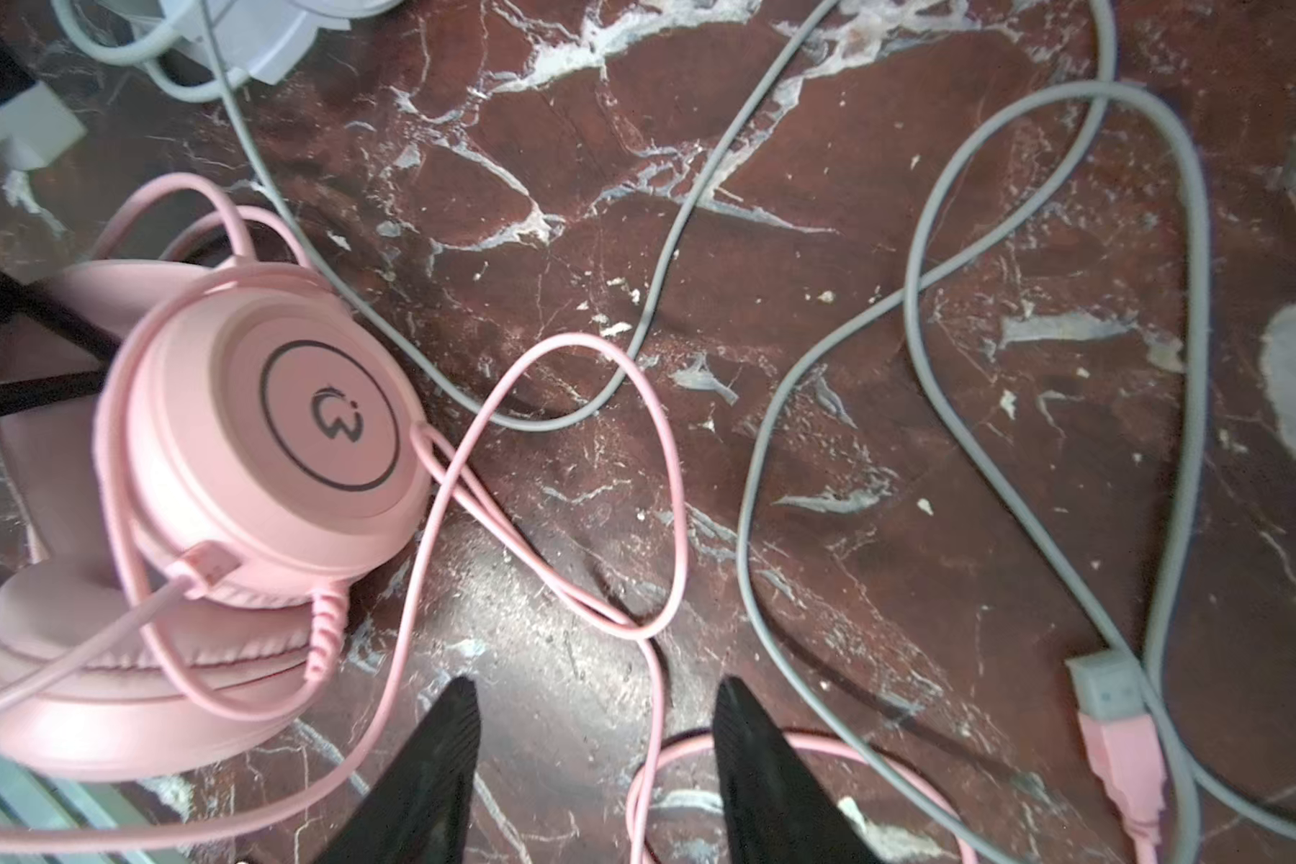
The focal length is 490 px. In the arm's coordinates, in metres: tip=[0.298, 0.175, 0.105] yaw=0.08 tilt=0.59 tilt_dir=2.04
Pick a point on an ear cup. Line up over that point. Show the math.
Ear cup: at (108, 724)
Going straight down, the gripper lands at: (648, 581)
Gap right in the picture ≈ -0.158 m
Gap up in the picture ≈ -0.032 m
Picture right, in the arm's axes = (cos(yaw), sin(yaw)) = (cos(0.08), sin(0.08)) = (0.997, 0.080)
Picture up, in the arm's axes = (-sin(yaw), cos(yaw)) = (-0.080, 0.997)
Move = gap right × picture right + gap up × picture up = -0.158 × (0.997, 0.080) + (-0.032) × (-0.080, 0.997) = (-0.155, -0.045) m
Target = tip + move = (0.298, 0.175) + (-0.155, -0.045) = (0.143, 0.130) m
Distance to move = √((-0.155)² + (-0.045)²) = 0.161 m
Lined up already (within 0.02 m)? 0.161 ≥ 0.02, so no
